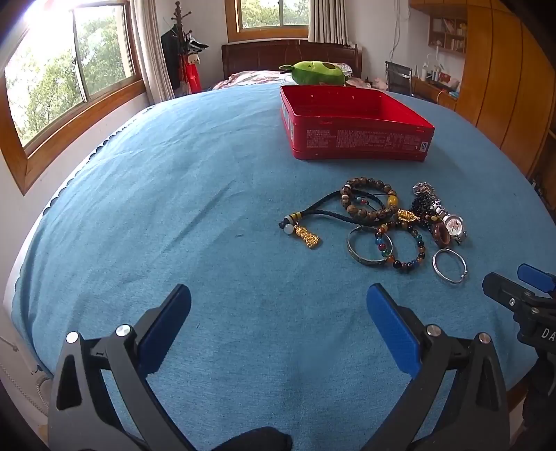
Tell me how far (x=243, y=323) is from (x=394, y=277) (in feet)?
0.467

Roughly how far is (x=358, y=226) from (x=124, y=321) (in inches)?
10.19

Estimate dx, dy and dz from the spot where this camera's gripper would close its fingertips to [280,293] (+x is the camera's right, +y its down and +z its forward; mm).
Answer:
(2, 20, 44)

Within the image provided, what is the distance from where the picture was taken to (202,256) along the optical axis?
20.0 centimetres

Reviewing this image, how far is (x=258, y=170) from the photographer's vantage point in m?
0.287

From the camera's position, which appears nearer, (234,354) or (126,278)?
(234,354)

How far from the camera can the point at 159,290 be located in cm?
17.5

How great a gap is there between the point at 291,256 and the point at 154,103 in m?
2.148

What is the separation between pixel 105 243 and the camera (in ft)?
0.697

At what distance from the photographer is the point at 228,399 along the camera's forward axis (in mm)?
117

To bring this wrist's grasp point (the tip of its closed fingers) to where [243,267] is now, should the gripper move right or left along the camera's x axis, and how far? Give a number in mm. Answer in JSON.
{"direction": "left", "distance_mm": 33}

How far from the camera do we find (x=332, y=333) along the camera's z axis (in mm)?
150

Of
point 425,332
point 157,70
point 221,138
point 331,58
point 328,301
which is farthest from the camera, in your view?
point 331,58

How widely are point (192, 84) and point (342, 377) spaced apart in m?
2.590

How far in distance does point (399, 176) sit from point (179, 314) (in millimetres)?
318

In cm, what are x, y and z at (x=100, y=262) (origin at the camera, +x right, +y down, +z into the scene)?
(-22.0, 4.2, 19.3)

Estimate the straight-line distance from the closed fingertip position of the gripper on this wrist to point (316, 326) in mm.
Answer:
57

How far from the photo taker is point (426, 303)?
156 mm

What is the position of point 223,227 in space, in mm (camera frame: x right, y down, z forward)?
(-60, -2, 224)

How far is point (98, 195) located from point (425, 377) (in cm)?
46.0

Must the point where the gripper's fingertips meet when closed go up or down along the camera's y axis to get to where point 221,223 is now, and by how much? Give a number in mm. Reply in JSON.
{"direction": "up", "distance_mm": 40}

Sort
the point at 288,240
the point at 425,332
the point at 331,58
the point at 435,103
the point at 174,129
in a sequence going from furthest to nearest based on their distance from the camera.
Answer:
the point at 331,58, the point at 435,103, the point at 174,129, the point at 288,240, the point at 425,332

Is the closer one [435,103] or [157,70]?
[157,70]

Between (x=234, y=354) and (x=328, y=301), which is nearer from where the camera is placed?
(x=234, y=354)

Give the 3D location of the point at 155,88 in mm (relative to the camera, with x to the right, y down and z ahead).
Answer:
(-1130, -1280, 1397)

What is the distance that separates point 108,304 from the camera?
16.0cm

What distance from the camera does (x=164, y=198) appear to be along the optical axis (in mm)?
260
